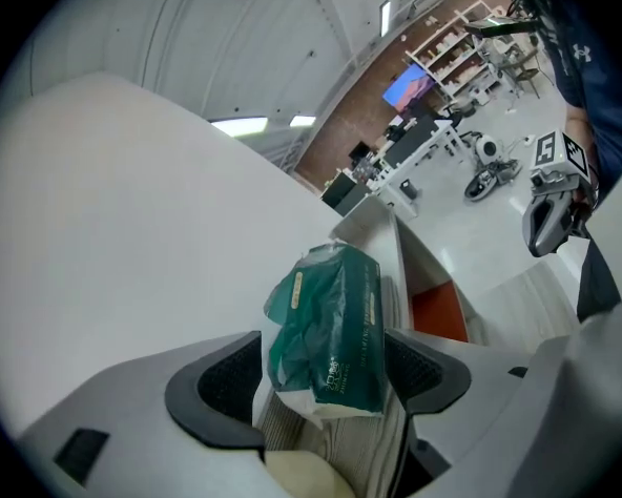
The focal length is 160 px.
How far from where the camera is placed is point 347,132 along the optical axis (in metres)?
3.63

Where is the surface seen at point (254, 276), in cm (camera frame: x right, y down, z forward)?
(-7.8, 3.8, 21.2)

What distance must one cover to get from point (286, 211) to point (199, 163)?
208 millimetres

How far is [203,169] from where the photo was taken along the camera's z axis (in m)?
0.26

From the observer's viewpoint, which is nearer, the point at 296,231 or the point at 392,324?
the point at 392,324

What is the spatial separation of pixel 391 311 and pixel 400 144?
7.410 ft

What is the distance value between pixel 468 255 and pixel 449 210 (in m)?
0.79

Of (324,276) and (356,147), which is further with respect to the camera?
(356,147)

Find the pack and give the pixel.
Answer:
(333, 324)

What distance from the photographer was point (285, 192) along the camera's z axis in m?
0.35

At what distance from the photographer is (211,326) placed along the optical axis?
152 mm

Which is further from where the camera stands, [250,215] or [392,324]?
[250,215]

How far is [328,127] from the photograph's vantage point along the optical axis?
3642 millimetres

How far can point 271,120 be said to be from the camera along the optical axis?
7.038 feet

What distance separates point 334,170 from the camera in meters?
4.33

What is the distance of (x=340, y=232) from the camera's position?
13.53 inches

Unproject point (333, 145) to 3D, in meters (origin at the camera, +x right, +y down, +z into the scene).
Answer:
(0.587, -2.874, 3.903)

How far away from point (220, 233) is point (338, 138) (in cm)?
471.8
